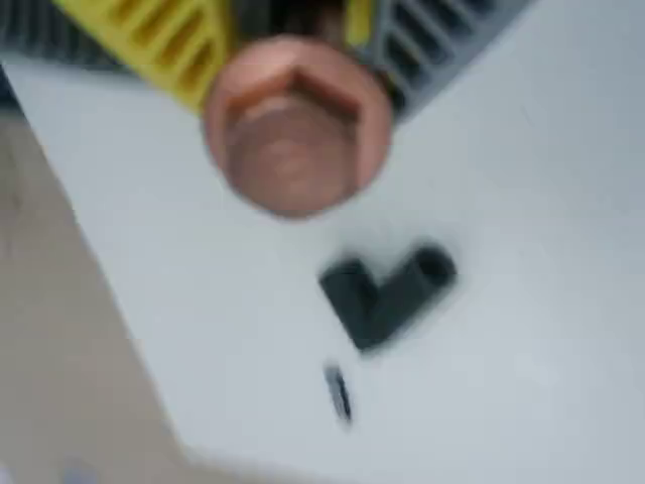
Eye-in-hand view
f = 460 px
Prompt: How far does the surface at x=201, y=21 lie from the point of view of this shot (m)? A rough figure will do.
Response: 0.08 m

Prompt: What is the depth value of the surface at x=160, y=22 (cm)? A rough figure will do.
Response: 8 cm

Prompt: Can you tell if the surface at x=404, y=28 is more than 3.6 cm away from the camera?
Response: Yes

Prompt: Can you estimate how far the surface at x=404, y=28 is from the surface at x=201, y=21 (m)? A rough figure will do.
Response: 0.03 m

